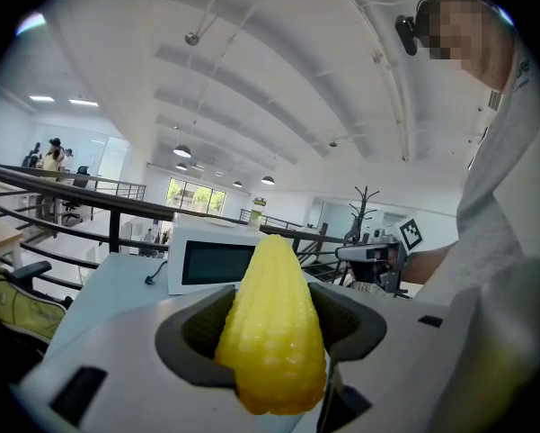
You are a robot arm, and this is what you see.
depth check: the point at (185, 284) vs the point at (363, 149), which is farther
Answer:
The point at (363, 149).
depth check: the point at (163, 260) vs the point at (160, 124), which is farther
Answer:
The point at (160, 124).
depth check: the point at (277, 198) vs the point at (344, 223), which is farther
Answer:
The point at (277, 198).
Estimate depth: the point at (170, 133).
Answer:
407 cm.
